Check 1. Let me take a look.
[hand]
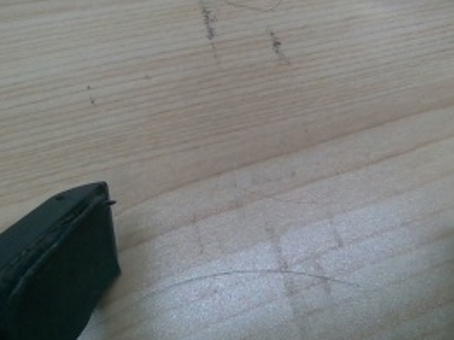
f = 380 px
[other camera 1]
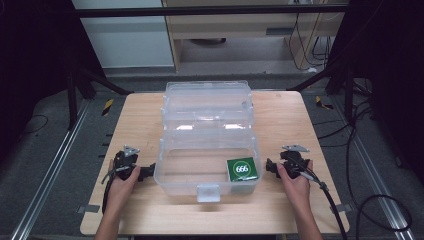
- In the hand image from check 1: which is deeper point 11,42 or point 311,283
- point 11,42
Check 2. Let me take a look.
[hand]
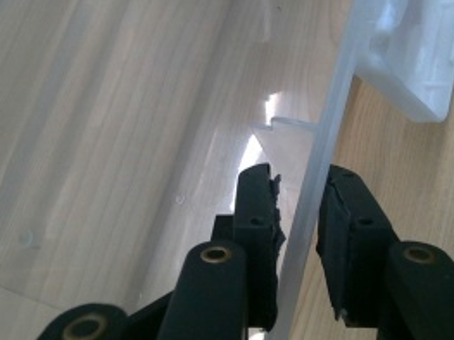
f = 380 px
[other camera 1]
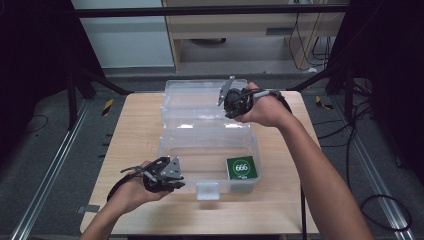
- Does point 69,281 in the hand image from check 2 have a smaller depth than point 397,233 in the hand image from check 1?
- no
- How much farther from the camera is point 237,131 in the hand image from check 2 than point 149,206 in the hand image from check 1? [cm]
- 9.7 cm
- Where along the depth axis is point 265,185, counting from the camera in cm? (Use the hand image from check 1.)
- 10.9 cm
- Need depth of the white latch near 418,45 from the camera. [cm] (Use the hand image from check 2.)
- 12.2 cm
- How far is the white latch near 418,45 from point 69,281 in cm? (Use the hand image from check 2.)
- 20.2 cm
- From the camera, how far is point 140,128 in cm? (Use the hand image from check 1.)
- 12.1 cm
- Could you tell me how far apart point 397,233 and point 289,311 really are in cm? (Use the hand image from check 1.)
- 3.6 cm
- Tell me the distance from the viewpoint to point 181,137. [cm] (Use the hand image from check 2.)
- 21.3 cm
